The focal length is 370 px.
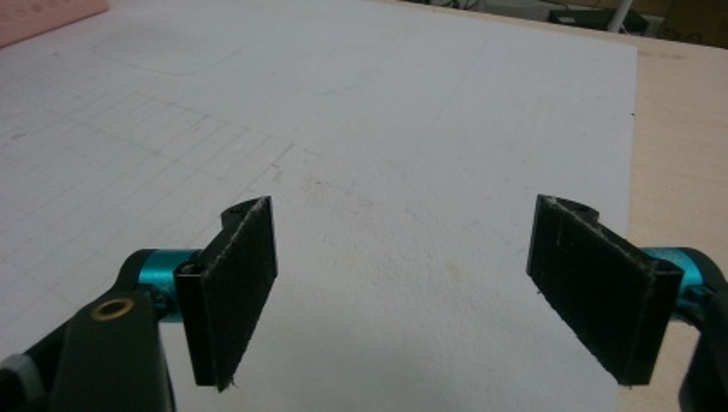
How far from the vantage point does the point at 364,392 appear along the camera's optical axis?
0.458ft

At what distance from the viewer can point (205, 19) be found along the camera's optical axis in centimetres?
40.8

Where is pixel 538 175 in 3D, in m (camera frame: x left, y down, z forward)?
(-0.103, -0.017, 0.219)

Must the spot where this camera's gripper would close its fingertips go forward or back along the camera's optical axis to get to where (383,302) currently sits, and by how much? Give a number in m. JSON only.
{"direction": "forward", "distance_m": 0.052}

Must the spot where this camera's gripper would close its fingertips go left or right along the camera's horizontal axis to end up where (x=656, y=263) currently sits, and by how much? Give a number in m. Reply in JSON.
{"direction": "right", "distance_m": 0.044}

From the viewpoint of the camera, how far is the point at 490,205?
204 millimetres

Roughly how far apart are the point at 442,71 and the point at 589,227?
25.7cm

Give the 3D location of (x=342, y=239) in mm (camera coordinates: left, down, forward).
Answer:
(11, 17, 190)

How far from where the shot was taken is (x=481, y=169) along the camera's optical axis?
0.224 metres

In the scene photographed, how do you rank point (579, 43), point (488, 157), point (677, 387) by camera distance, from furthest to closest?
point (579, 43)
point (488, 157)
point (677, 387)

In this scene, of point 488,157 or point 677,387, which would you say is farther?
point 488,157

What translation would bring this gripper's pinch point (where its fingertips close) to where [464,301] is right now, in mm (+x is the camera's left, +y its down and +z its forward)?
(-36, 36, 52)

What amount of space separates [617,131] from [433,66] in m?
0.146

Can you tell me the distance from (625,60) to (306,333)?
13.49 inches

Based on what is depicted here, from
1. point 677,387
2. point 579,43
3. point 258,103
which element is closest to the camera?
point 677,387

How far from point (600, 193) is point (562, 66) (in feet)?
0.505

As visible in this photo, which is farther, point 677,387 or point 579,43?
point 579,43

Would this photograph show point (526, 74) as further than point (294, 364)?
Yes

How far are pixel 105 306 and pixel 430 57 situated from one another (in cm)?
31.9

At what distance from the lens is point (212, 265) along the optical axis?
68 millimetres

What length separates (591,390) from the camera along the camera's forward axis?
138mm

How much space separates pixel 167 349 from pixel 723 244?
272 mm

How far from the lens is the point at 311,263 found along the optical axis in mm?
180

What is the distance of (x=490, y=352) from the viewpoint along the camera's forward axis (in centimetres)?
14.8

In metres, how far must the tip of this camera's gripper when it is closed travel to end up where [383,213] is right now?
0.089

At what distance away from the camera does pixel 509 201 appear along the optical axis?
0.672ft

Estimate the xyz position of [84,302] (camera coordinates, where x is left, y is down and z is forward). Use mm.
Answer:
(126, 44, 168)
